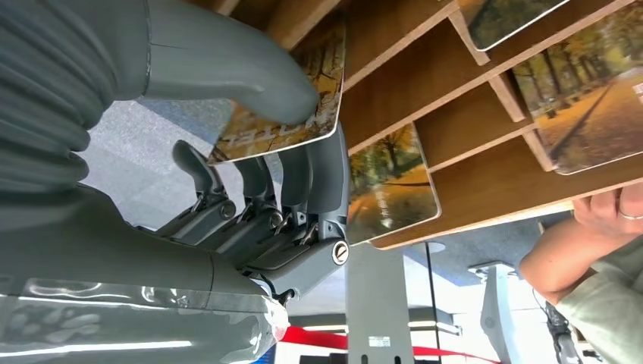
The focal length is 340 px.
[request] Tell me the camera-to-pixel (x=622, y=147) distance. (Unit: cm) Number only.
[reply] 15.8
